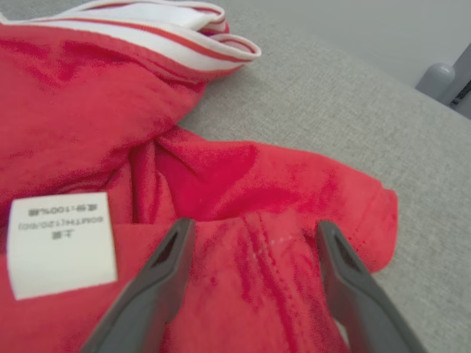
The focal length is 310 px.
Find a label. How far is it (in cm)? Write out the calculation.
Position in the image: (62, 243)
Edge pixels: (52, 195), (65, 291)
Size in pixels = sqrt((65 - 52)^2 + (291 - 195)^2) = 97 px
Actual size: about 2.8 cm
Distance from the camera = focal length * actual size / size in pixels = 310 * 2.8 / 97 = 8.9 cm
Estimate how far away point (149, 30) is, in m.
0.123
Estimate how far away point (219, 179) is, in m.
0.127
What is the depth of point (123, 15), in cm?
13.3
